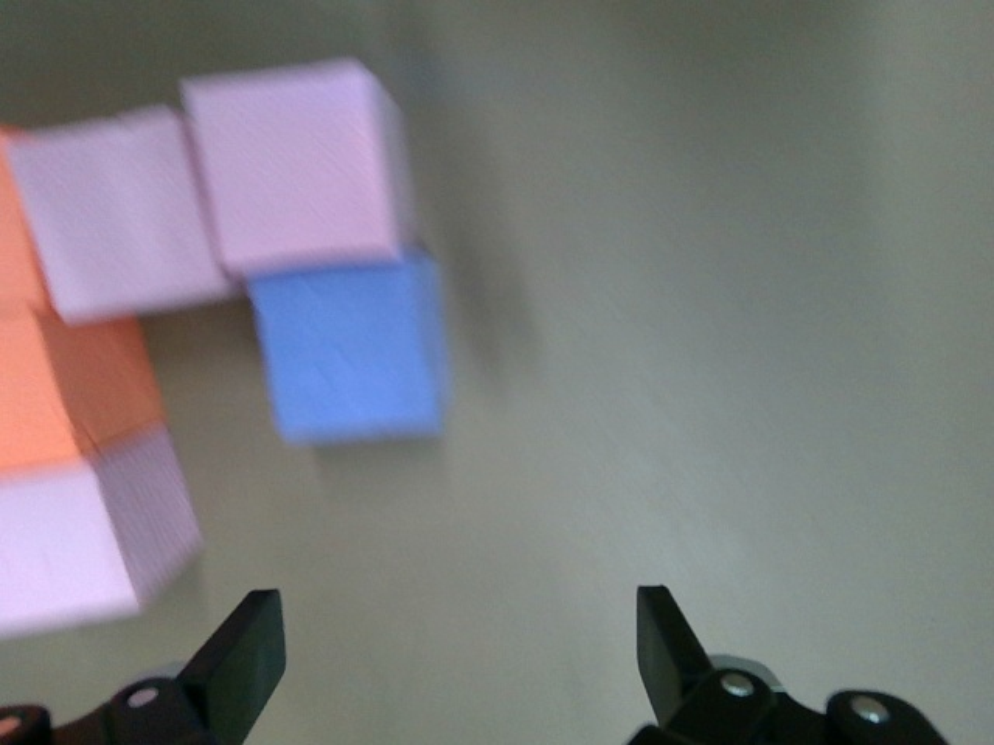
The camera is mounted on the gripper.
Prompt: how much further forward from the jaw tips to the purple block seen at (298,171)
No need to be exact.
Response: About 2 inches along the axis.

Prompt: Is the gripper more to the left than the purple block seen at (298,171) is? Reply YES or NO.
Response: NO

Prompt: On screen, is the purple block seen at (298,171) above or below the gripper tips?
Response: The purple block seen at (298,171) appears above the gripper tips in the image.

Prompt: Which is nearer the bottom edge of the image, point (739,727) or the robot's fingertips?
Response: Point (739,727) is closer to the bottom edge than the robot's fingertips.

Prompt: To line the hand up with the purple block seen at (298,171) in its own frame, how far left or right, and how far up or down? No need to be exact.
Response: Move 2 inches to the left and 5 inches up.

